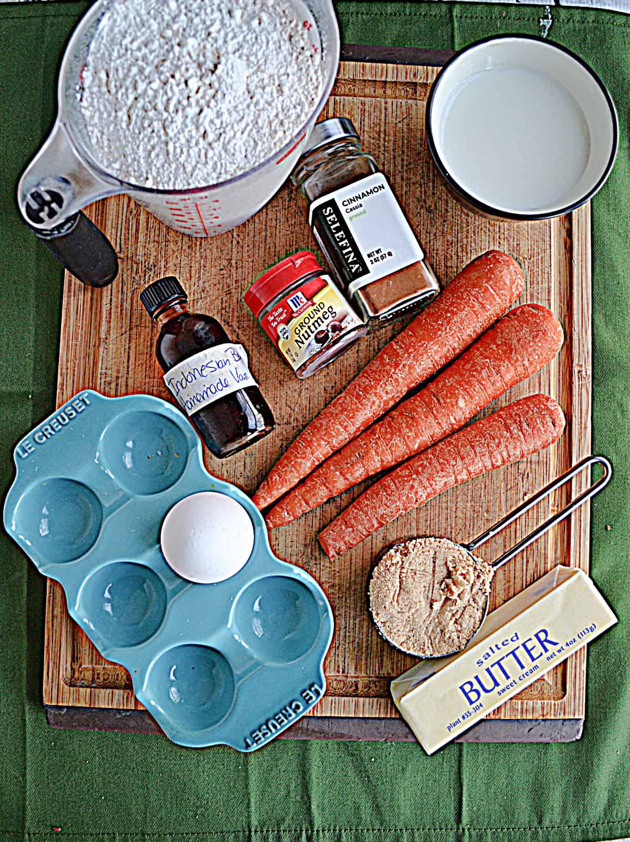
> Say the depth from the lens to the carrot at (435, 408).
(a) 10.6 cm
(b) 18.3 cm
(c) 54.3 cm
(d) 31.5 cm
(c) 54.3 cm
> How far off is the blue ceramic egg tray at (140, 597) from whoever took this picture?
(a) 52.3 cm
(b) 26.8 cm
(a) 52.3 cm
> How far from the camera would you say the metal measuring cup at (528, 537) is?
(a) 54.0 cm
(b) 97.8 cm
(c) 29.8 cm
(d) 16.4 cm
(a) 54.0 cm
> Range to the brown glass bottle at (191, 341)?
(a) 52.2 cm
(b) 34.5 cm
(a) 52.2 cm
